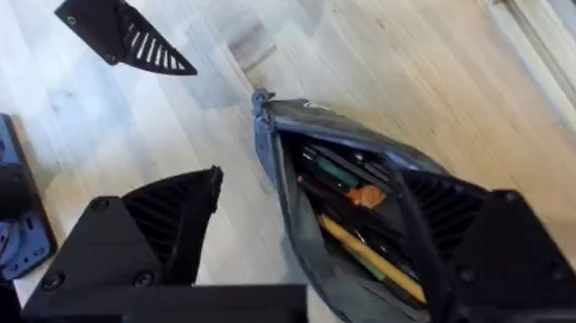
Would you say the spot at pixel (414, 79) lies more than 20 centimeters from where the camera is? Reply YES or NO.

YES

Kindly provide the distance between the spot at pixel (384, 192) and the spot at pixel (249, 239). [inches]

5.8 inches

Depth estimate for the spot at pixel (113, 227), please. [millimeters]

132 millimeters

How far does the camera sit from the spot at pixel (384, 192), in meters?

0.308 meters

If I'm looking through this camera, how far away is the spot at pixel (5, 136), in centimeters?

47.2 centimeters

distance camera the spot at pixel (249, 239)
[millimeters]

378 millimeters

